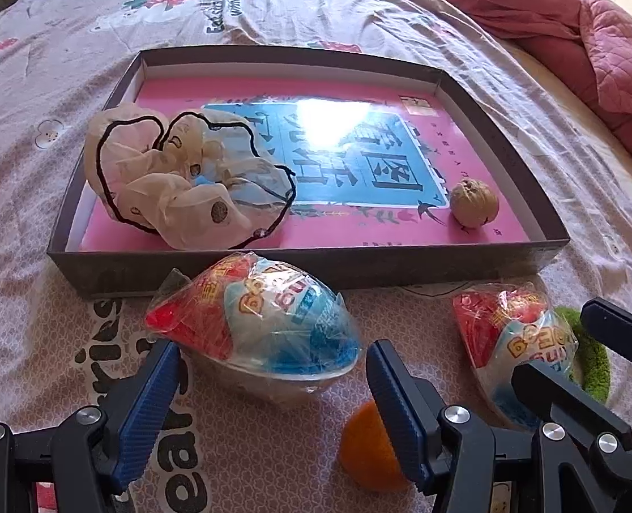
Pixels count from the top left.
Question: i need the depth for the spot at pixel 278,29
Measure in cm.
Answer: 36.5

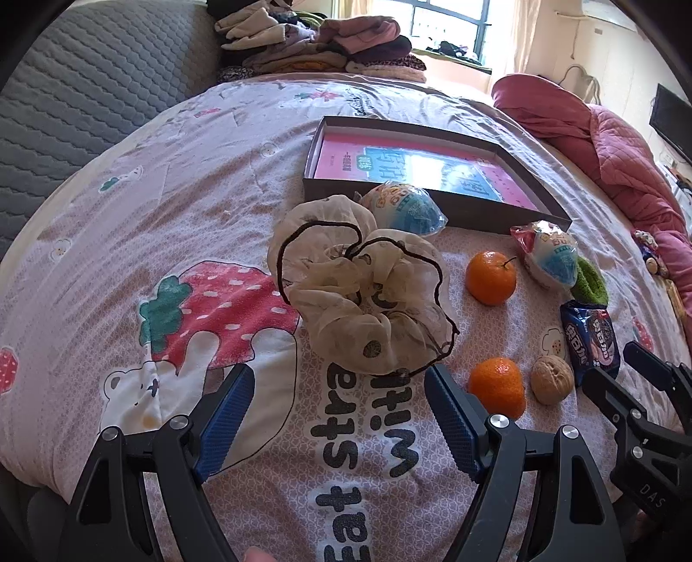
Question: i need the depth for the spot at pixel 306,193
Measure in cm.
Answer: 21.6

